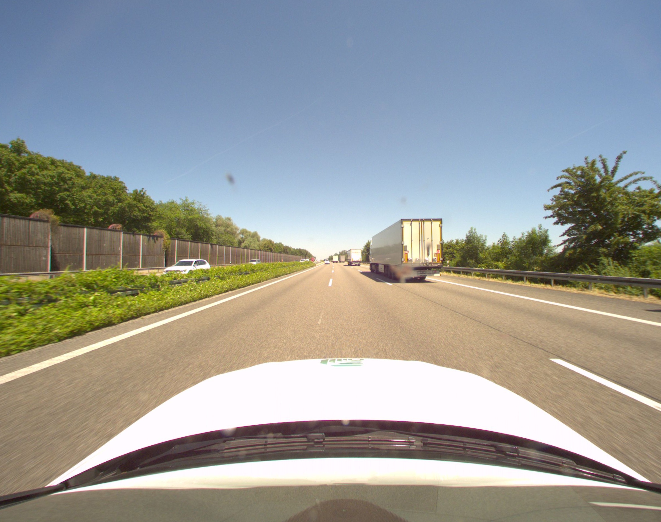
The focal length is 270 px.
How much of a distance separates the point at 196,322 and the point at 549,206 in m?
20.4

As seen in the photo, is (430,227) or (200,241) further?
(200,241)

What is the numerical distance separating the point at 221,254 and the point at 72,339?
204 ft

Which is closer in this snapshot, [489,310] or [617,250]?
[489,310]

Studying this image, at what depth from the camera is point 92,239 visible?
99.8 feet

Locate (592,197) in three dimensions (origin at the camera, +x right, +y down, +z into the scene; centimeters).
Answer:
(1428, -343, 1409)

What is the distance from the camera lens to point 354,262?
6298 centimetres

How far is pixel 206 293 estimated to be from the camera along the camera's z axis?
1162 cm

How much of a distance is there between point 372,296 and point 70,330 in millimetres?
8829

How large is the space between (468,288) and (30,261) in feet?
114

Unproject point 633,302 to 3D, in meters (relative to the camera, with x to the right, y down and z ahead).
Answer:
(9.79, 1.32, 8.35)

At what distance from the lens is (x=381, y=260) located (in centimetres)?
2377

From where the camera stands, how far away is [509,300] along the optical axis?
925 centimetres

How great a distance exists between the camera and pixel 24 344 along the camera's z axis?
5071mm

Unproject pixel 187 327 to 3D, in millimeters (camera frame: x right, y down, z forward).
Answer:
(-3377, 1551, 6459)

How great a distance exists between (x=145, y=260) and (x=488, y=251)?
43333 mm

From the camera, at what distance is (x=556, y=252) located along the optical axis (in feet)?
58.4

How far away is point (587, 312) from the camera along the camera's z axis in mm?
7098

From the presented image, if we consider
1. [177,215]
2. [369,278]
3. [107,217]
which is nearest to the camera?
[369,278]

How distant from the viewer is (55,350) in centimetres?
488

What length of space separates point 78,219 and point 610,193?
4714cm

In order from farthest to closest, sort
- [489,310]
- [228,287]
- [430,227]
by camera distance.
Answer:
[430,227]
[228,287]
[489,310]

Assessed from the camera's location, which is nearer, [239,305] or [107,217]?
[239,305]
